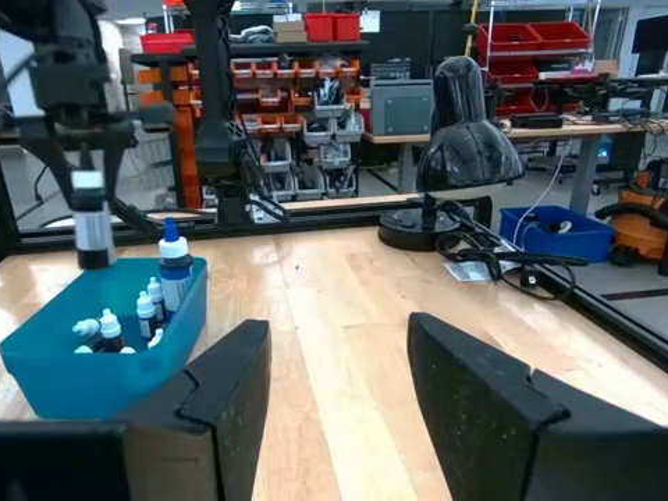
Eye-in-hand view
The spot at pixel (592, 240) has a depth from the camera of two hundred thirty-nine centimetres.
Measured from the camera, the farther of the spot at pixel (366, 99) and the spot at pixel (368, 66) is the spot at pixel (368, 66).
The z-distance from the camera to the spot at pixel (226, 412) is six centimetres.
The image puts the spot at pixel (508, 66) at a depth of three hundred thirty-three centimetres.
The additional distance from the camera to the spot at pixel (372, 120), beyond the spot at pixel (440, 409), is two hundred twenty-nine centimetres.
